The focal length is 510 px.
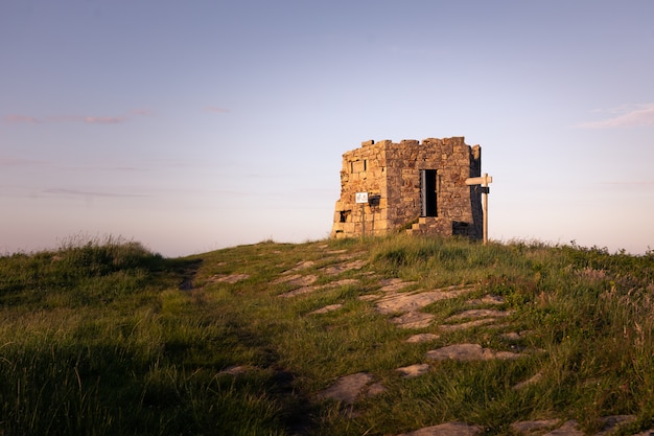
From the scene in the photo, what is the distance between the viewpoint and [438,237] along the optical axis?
64.7ft

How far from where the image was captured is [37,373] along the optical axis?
531 cm

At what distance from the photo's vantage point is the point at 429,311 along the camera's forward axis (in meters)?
8.62

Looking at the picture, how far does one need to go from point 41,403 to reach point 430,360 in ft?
14.2

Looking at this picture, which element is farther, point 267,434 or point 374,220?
point 374,220

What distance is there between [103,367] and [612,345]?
591 centimetres

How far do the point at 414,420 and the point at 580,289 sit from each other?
16.2ft

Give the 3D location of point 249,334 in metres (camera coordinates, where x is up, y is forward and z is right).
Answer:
(-2.01, 8.88, -1.35)

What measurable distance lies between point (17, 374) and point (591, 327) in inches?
263

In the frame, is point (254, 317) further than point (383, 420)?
Yes

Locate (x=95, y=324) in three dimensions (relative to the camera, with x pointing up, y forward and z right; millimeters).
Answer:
(-1780, 8531, -3865)

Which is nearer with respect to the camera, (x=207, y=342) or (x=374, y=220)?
(x=207, y=342)

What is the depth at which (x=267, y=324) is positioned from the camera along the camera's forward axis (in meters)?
9.44

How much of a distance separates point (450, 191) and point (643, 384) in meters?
18.8

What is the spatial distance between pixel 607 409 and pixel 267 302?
25.8 feet

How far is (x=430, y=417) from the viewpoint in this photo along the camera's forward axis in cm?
509

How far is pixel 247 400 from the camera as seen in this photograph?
5.35 m

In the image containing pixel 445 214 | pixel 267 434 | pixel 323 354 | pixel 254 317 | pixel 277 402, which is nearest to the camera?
pixel 267 434

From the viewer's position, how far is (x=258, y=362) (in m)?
7.11

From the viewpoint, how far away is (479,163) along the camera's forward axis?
979 inches

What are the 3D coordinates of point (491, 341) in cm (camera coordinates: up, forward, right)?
(-161, 669, 215)

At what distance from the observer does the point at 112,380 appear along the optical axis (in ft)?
18.6

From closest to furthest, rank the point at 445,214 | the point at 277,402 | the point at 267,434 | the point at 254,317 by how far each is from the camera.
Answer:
the point at 267,434 < the point at 277,402 < the point at 254,317 < the point at 445,214
